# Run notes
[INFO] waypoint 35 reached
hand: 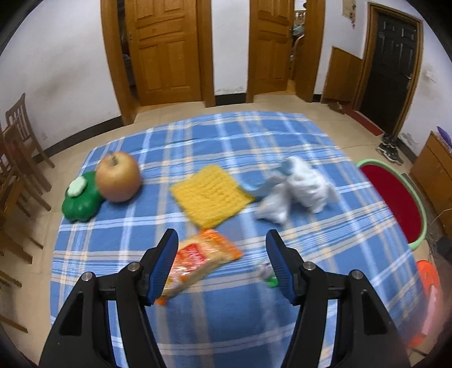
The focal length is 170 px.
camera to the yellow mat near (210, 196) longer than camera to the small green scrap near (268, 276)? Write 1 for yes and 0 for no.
1
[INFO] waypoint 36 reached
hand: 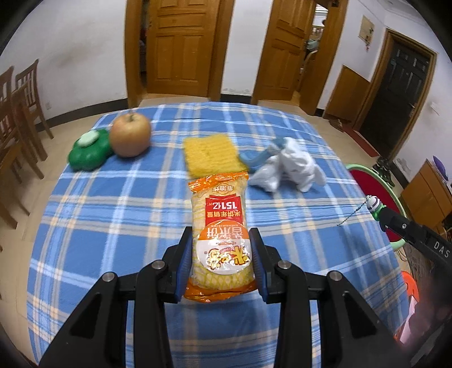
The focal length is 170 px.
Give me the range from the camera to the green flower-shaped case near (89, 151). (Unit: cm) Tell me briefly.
Somewhere near 20.2 cm.
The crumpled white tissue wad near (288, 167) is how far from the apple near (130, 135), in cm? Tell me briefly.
Somewhere around 21.4 cm.
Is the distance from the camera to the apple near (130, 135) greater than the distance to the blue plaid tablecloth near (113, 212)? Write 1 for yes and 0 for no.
1
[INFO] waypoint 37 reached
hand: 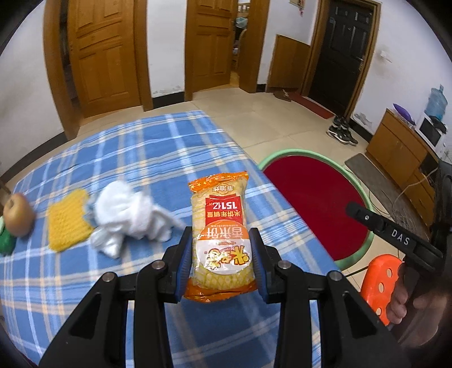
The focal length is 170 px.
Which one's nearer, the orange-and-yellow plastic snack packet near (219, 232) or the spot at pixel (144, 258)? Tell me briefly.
Should be the orange-and-yellow plastic snack packet near (219, 232).
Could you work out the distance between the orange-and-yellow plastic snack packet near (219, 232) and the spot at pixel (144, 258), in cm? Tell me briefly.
Around 10.7 cm.
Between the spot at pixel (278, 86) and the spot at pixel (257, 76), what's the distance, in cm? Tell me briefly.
42.5 cm or so.
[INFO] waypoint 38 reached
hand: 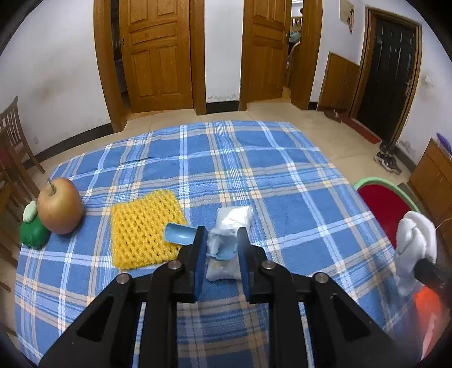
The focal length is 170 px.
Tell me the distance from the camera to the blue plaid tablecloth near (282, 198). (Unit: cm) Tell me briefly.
Depth: 20.1 cm.
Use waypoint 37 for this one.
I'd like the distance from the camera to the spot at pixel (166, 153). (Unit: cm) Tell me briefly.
Approximately 26.4 cm.
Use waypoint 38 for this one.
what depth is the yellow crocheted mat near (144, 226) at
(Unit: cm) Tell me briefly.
15.5 cm.
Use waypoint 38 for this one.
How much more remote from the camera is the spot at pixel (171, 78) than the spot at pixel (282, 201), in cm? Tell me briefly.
It's 131.7 cm farther away.
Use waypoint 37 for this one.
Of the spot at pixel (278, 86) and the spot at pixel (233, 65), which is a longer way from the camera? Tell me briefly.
the spot at pixel (233, 65)
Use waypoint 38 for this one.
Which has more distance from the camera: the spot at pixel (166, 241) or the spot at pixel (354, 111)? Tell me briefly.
That's the spot at pixel (354, 111).
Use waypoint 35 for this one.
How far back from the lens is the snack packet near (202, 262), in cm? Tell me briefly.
Around 15.2 cm.
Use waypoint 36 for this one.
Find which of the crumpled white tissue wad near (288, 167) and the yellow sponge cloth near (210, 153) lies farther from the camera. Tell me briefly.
The more distant is the yellow sponge cloth.
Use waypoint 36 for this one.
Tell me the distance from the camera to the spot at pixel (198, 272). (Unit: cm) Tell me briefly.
Close to 9.4 cm.
